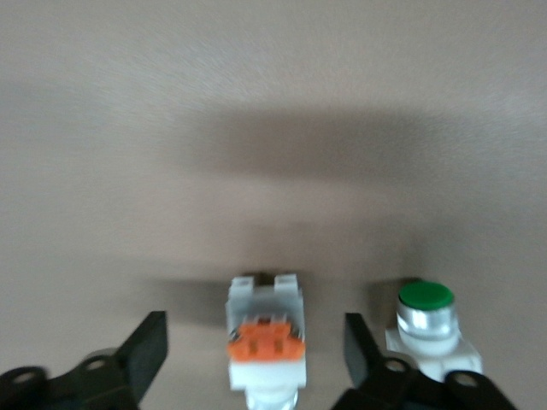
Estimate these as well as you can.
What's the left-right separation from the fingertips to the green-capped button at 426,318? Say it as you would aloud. eight centimetres right
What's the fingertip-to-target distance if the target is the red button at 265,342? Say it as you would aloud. one centimetre
